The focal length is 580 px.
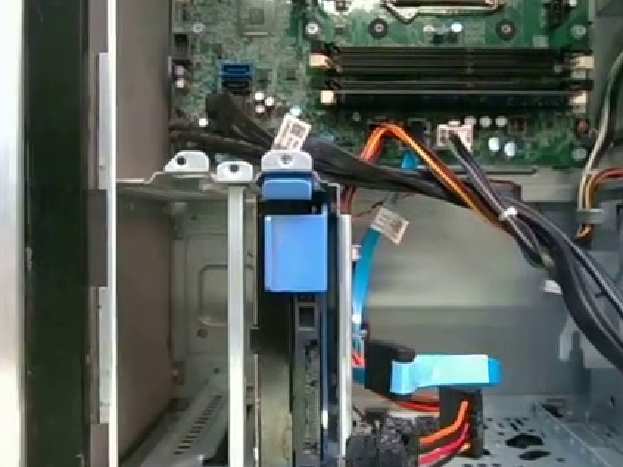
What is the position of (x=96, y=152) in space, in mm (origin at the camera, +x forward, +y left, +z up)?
(192, 70, 26)

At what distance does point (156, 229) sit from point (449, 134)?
0.169 meters

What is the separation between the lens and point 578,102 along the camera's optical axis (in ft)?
1.041

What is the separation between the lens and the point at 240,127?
0.937ft

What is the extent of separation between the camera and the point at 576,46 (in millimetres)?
335

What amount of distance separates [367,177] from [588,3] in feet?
0.613

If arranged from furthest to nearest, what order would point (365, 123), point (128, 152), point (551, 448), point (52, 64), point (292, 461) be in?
point (365, 123), point (551, 448), point (128, 152), point (292, 461), point (52, 64)

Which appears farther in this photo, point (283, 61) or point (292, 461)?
point (283, 61)

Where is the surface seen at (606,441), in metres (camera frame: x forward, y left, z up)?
(0.303, -0.158, -0.111)

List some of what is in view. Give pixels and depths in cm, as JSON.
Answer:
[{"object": "disk", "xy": [296, 370], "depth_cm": 20.8}]

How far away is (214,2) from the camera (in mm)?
342

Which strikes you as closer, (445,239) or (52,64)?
(52,64)

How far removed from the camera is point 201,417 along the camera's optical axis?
29.7 cm

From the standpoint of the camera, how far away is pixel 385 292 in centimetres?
35.9

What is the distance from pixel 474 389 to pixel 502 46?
220mm

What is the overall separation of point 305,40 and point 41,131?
0.193 m

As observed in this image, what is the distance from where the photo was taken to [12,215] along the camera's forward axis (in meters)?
0.364

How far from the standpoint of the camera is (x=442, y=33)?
332 mm
